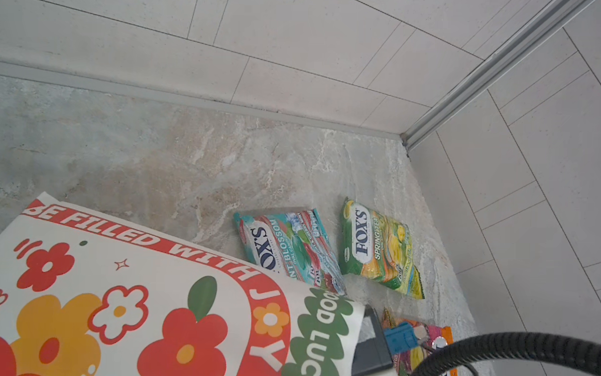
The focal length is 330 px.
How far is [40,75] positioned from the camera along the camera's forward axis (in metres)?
0.418

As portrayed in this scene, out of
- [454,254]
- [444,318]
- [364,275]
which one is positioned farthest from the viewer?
[454,254]

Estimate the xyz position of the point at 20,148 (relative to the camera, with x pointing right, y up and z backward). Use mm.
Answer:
(-314, 41, -360)

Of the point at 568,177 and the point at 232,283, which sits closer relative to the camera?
the point at 232,283

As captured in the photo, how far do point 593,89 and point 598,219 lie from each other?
0.196 m

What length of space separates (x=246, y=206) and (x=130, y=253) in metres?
0.275

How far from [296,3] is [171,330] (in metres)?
0.448

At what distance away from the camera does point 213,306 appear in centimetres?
19.0

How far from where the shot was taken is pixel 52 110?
1.322 feet

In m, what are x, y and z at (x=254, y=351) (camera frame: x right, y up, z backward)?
(-0.026, -0.085, -0.172)

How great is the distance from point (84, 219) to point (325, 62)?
46.5cm

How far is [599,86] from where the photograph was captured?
597mm

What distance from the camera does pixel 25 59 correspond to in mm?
430

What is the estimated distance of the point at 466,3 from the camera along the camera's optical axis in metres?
0.586

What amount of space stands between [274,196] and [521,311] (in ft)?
1.716

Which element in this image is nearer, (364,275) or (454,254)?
(364,275)

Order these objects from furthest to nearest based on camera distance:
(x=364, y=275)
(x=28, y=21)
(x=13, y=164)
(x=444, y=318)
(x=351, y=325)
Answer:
1. (x=444, y=318)
2. (x=364, y=275)
3. (x=28, y=21)
4. (x=13, y=164)
5. (x=351, y=325)

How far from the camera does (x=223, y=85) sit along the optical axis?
567 mm

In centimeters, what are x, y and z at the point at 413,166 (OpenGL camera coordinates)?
(27.6, 4.2, -86.4)

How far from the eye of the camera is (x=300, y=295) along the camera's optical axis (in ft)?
0.673

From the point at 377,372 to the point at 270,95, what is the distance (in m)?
0.517

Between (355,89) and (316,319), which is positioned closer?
(316,319)

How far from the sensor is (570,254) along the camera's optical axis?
1.949ft
